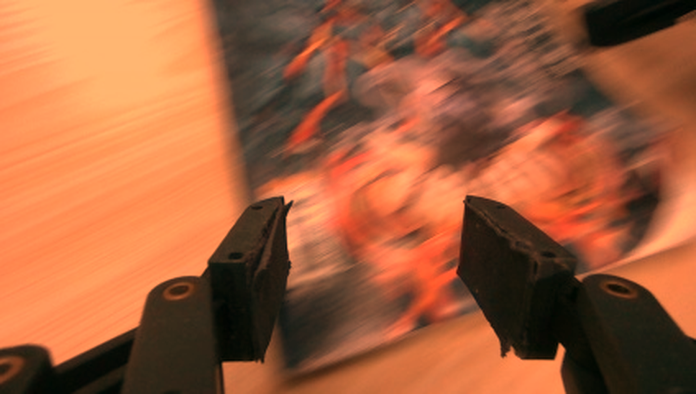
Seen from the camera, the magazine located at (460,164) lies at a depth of 6.4 inches.
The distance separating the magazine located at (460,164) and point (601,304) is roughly 4.2 inches.
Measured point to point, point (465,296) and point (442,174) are 2.1 inches apart.
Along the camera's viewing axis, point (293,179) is 5.8 inches out.
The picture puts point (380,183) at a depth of 6.0 inches.
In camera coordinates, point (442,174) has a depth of 6.2 inches.
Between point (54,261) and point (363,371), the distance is 4.3 inches.
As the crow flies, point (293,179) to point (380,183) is 1.4 inches.
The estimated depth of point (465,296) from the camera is 5.3 inches.
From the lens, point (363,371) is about 4.7 inches away.
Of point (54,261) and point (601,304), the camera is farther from point (54,261).
